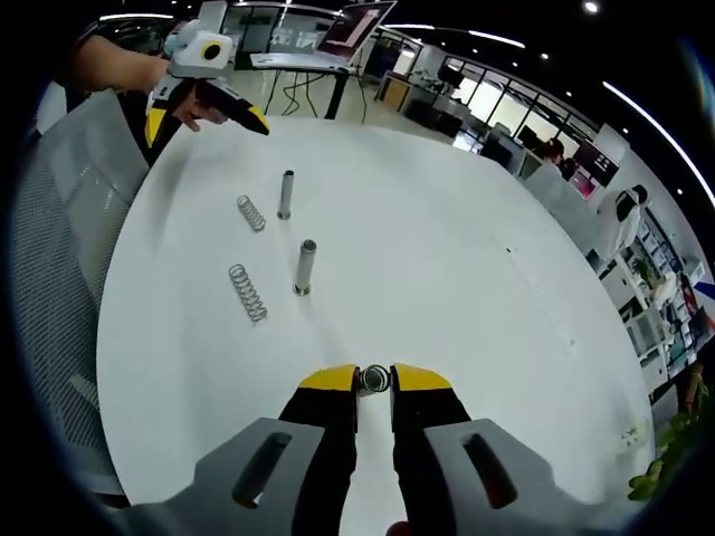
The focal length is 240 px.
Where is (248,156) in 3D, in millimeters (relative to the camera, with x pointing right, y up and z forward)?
(-195, 177, 324)

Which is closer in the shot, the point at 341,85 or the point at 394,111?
the point at 341,85

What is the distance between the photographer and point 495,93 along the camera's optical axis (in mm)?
3731

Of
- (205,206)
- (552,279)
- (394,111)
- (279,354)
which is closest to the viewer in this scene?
(279,354)

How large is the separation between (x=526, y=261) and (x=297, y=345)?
43.4 centimetres

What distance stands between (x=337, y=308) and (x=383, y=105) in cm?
520.8

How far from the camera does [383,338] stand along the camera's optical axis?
19.9cm

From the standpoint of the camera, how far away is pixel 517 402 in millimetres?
187

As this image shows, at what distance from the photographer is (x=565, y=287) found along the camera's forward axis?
1.319 ft

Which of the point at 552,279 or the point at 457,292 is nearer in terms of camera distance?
the point at 457,292

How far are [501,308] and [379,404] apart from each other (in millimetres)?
211

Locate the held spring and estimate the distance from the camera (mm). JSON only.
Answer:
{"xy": [377, 379], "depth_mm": 115}

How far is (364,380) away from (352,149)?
0.450 meters

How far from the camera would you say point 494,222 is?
44.3cm

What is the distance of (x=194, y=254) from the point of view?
0.188m

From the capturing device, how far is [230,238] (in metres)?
0.214

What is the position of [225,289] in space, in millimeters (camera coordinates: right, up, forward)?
(-124, -22, 179)

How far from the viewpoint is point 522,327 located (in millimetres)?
265
